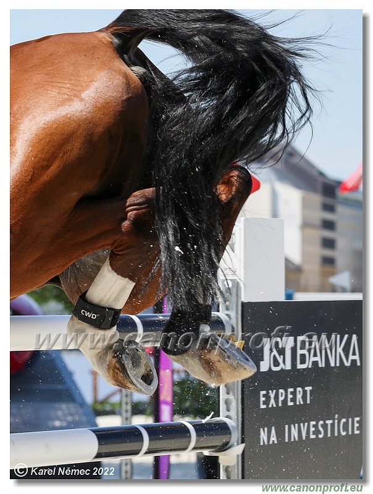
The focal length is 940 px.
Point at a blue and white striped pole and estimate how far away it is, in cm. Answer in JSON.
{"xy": [123, 441], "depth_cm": 311.9}
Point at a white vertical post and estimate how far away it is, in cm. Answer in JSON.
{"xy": [249, 284], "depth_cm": 347.7}
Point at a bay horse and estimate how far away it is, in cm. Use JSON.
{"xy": [143, 176], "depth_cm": 258.8}
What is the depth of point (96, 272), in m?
2.707
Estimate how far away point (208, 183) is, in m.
2.589
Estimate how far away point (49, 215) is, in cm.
245.1
